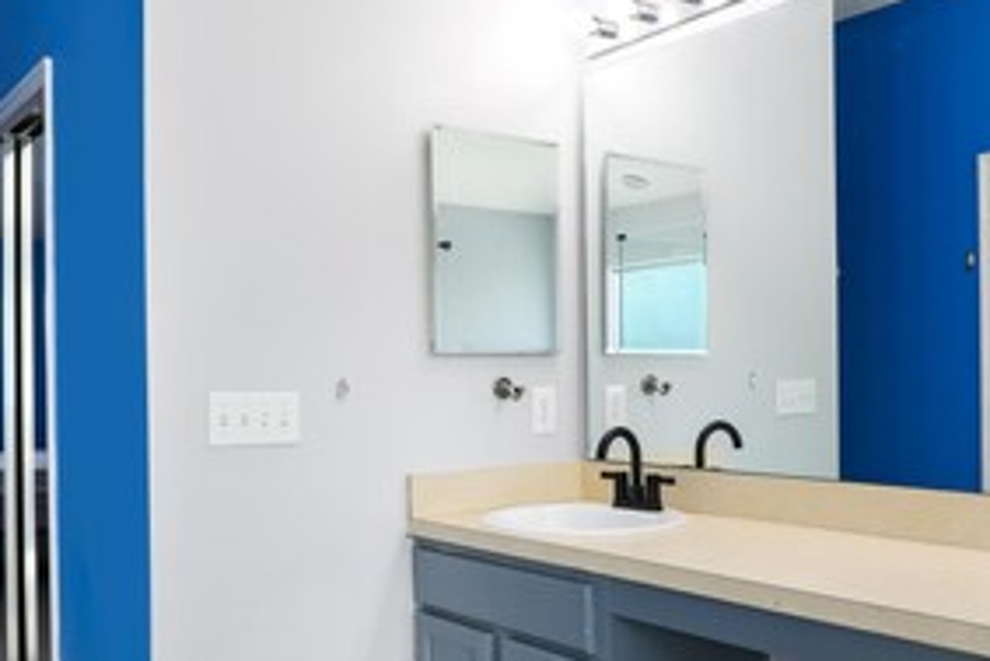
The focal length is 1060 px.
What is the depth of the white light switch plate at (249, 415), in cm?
237.7
